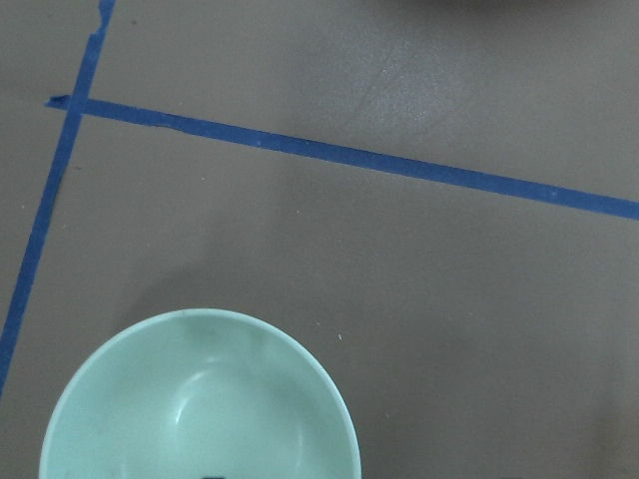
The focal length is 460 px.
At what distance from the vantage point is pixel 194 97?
27.1 centimetres

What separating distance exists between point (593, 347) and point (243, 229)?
0.657ft

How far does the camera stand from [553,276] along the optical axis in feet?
0.825

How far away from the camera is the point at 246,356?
23.6 cm

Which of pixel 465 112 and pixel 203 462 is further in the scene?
pixel 465 112

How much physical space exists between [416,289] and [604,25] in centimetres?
19.2

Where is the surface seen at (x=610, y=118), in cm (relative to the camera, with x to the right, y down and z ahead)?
(16.5, -6.8, 26.2)

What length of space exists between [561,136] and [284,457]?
0.765 feet

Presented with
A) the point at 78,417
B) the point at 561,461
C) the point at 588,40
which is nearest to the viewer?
the point at 78,417

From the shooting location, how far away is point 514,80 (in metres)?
0.266

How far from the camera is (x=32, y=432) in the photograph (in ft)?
0.818

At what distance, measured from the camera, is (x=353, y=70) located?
27.0 centimetres

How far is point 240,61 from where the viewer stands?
273mm

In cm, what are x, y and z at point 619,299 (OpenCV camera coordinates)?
(16.1, 3.3, 24.9)

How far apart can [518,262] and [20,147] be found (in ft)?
0.963

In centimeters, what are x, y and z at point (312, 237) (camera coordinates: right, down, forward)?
(-0.5, -0.1, 25.8)

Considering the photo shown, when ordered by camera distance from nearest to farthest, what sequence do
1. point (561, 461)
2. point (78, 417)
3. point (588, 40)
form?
point (78, 417) < point (561, 461) < point (588, 40)

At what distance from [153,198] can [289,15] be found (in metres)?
0.135

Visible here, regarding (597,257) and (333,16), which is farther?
(333,16)

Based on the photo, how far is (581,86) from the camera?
265 millimetres

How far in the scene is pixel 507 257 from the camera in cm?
25.4

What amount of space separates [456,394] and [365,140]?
0.486 ft

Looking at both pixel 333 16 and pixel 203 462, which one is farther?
pixel 333 16
